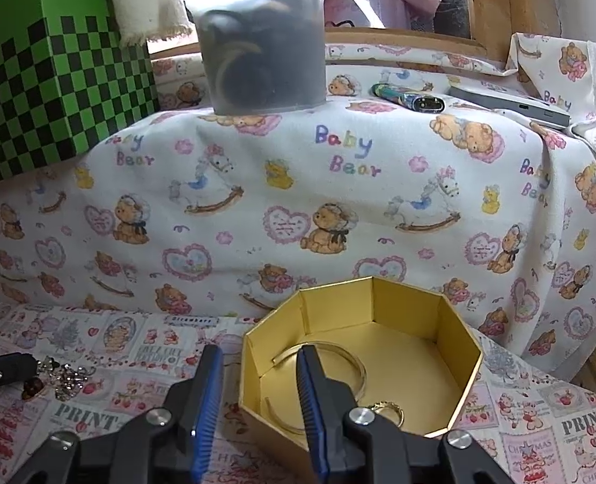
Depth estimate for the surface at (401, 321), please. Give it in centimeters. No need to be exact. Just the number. 21
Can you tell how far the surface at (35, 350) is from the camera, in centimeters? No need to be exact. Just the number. 20
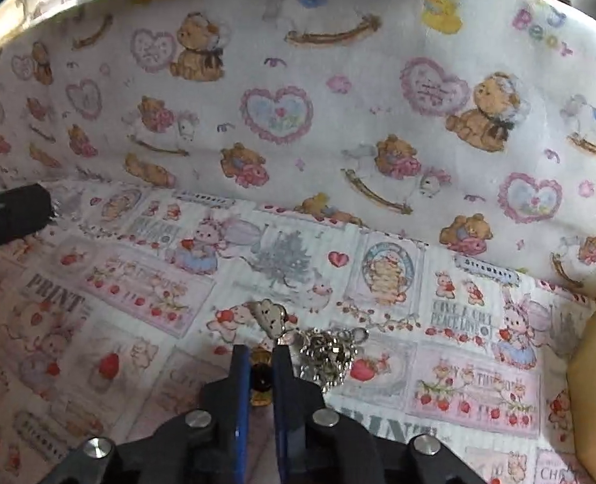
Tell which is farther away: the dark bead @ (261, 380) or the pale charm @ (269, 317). pale charm
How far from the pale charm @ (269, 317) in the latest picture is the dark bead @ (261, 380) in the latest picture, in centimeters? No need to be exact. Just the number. 4
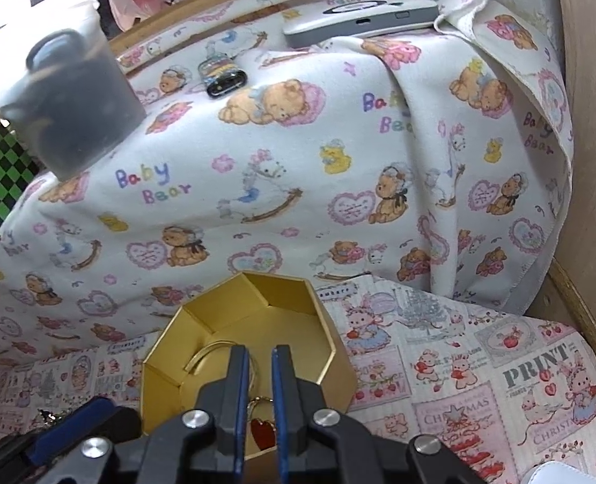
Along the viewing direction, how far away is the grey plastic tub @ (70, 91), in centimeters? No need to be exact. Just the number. 14
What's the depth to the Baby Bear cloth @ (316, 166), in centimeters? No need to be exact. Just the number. 17
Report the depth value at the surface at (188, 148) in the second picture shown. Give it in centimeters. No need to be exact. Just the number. 18
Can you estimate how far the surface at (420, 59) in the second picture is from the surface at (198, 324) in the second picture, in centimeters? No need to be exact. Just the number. 15
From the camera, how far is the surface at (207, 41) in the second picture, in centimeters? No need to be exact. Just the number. 13
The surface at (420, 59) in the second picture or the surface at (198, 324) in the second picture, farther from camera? surface at (198, 324) in the second picture
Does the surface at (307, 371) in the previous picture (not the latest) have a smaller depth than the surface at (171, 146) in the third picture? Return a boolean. true
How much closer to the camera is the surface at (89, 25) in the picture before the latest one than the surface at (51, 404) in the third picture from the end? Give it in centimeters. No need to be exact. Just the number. 3
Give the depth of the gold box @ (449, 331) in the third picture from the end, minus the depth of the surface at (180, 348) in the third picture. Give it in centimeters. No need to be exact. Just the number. -3
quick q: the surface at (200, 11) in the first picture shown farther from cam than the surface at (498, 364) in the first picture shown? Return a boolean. false
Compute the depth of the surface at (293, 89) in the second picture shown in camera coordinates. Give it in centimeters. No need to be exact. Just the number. 14
